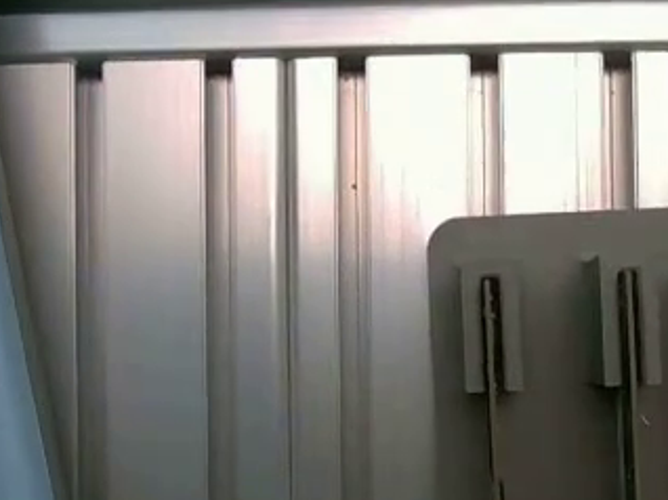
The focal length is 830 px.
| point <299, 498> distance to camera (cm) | 24.3 |
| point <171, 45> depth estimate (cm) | 26.6 |
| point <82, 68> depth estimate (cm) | 27.2 |
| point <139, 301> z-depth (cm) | 25.7 |
